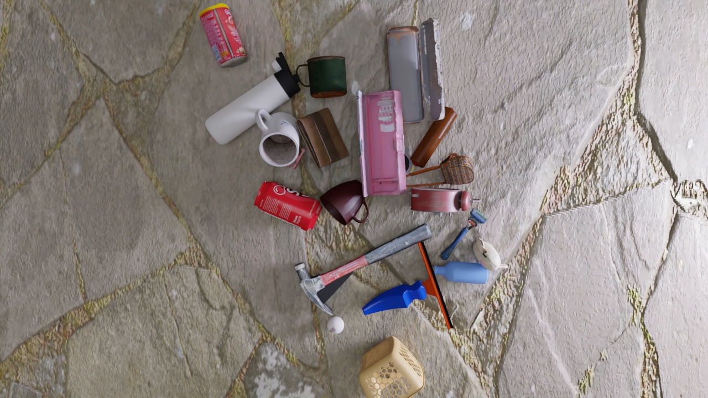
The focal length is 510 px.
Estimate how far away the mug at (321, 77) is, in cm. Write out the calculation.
Edges: (295, 74), (346, 74)
Actual size ≈ 11.0 cm
Size in pixels = 346 - 295 = 51 px
Depth = focal length · actual size / size in pixels = 510 · 11.0 / 51 = 110.0 cm
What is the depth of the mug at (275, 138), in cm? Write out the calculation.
Edges: (278, 112), (278, 167)
Actual size ≈ 11.9 cm
Size in pixels = 167 - 112 = 55 px
Depth = focal length · actual size / size in pixels = 510 · 11.9 / 55 = 110.3 cm
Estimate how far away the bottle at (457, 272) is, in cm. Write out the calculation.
Edges: (434, 270), (488, 274)
Actual size ≈ 12.6 cm
Size in pixels = √((488 - 434)² + (274 - 270)²) = 54 px
Depth = focal length · actual size / size in pixels = 510 · 12.6 / 54 = 119.0 cm
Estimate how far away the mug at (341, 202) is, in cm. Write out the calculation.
Edges: (320, 200), (362, 189)
Actual size ≈ 9.8 cm
Size in pixels = √((362 - 320)² + (200 - 189)²) = 43 px
Depth = focal length · actual size / size in pixels = 510 · 9.8 / 43 = 116.2 cm
